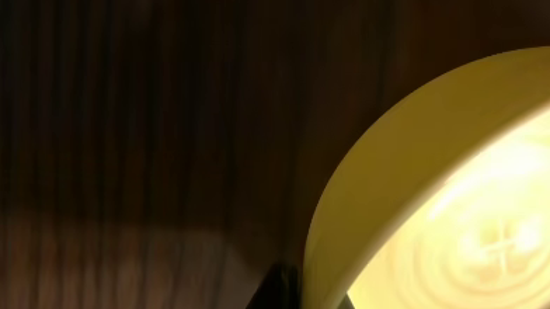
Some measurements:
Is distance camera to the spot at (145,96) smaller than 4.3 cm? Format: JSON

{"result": false}

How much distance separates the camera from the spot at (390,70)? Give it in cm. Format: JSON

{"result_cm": 9.3}

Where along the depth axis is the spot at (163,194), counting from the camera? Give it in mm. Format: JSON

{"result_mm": 101}

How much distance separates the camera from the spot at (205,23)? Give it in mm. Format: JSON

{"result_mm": 87}

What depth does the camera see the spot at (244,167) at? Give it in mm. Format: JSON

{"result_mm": 100}

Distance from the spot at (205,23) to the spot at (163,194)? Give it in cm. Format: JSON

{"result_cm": 3.8}

